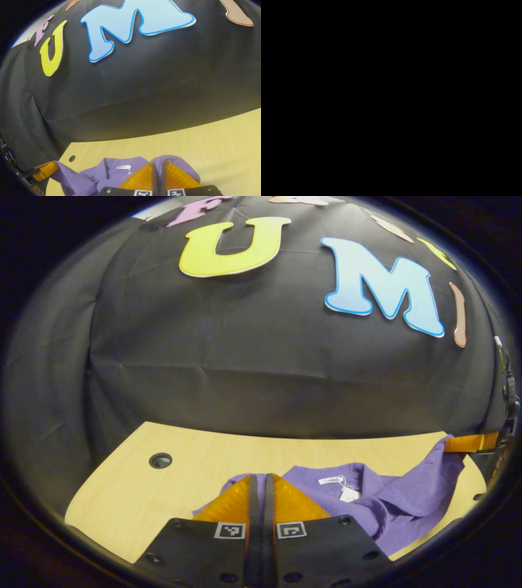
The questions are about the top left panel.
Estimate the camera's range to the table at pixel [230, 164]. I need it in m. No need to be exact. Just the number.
0.13
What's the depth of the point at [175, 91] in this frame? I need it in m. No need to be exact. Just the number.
0.31
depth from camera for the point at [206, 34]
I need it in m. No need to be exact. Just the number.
0.20
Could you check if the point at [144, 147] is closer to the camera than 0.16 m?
No
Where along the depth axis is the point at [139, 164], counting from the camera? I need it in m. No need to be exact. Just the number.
0.27
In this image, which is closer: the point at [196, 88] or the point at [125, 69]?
point at [196, 88]
